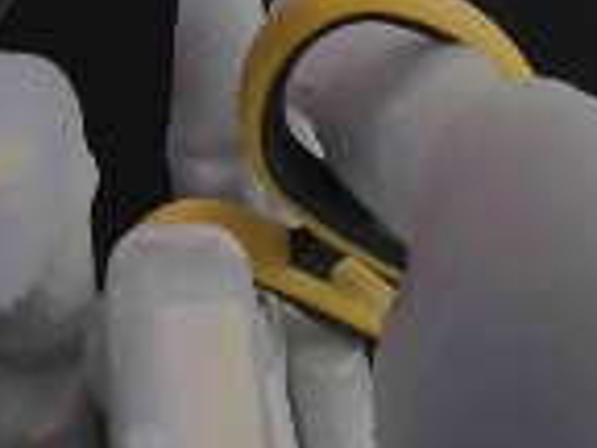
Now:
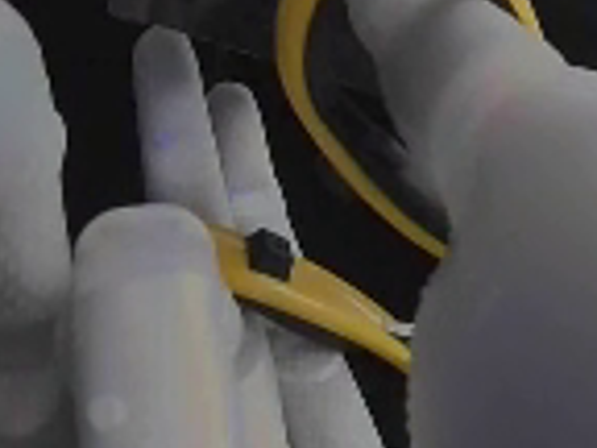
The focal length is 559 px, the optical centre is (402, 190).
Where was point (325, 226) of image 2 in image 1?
hidden
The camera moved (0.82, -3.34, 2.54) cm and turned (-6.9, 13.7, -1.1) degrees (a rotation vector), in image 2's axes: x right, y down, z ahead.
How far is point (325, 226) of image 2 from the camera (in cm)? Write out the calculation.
Match in image 1: hidden, so can't triangulate
Estimated depth ~ 66.2 cm
